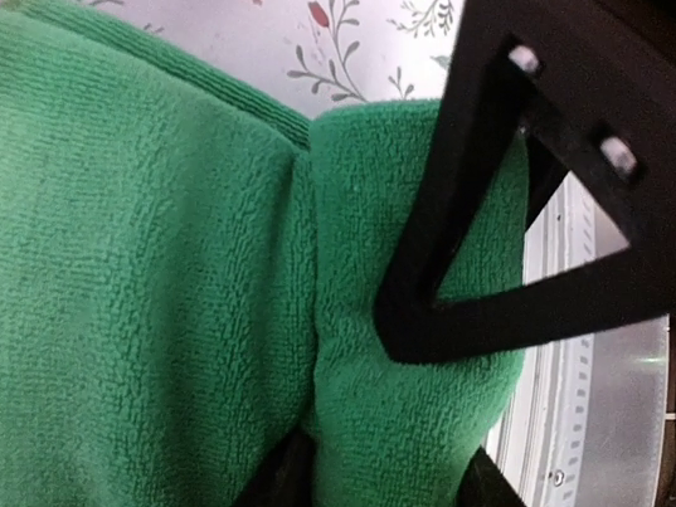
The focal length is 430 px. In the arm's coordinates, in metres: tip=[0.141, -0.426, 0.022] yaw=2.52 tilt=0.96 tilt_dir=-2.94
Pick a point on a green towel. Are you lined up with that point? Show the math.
Green towel: at (186, 238)
Going straight down, the gripper lands at: (350, 444)
Error right in the image ≈ -0.042 m
Error up in the image ≈ 0.049 m
Image right, in the arm's axes = (cos(yaw), sin(yaw)) = (cos(2.52), sin(2.52)) = (-0.813, 0.582)
Image up, in the arm's axes = (-sin(yaw), cos(yaw)) = (-0.582, -0.813)
Move = error right · image right + error up · image up = -0.042 · (-0.813, 0.582) + 0.049 · (-0.582, -0.813) = (0.006, -0.064) m
Target = tip + move = (0.141, -0.426) + (0.006, -0.064) = (0.147, -0.490) m
Length of the move = √(0.006² + (-0.064)²) = 0.064 m
Lined up (within 0.02 m)? 0.064 ≥ 0.02, so no
